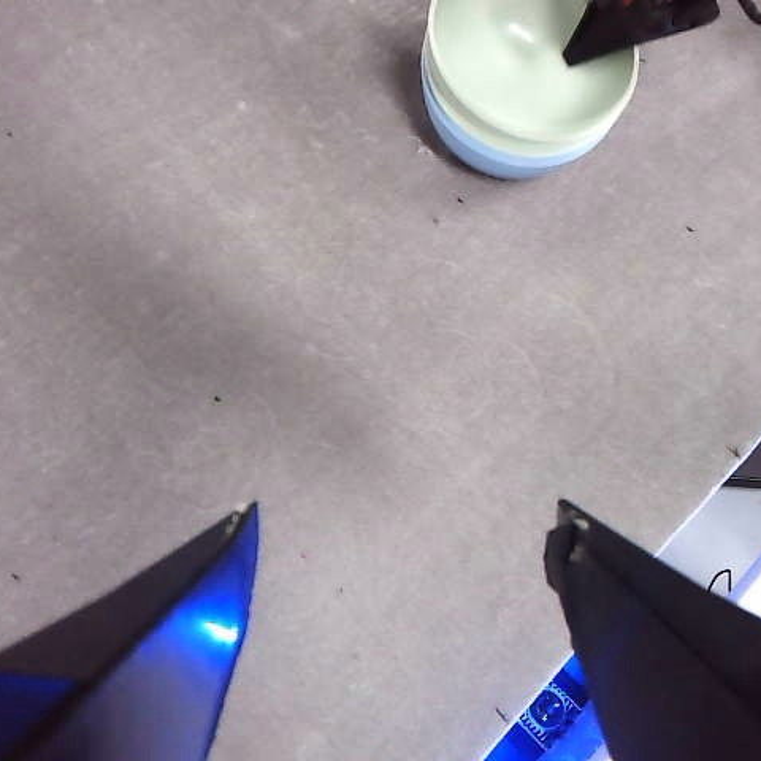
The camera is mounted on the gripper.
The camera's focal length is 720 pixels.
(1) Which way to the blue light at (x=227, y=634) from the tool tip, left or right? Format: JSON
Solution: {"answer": "left"}
